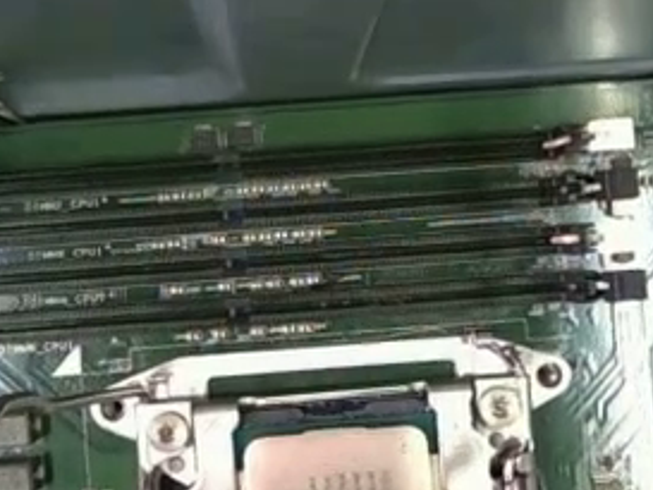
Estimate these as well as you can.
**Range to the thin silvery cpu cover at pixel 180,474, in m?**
0.201

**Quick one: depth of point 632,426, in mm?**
209

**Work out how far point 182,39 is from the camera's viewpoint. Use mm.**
152

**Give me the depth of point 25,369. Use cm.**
20.3

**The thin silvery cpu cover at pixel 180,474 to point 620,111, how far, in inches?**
4.8

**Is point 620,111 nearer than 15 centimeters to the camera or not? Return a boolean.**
False

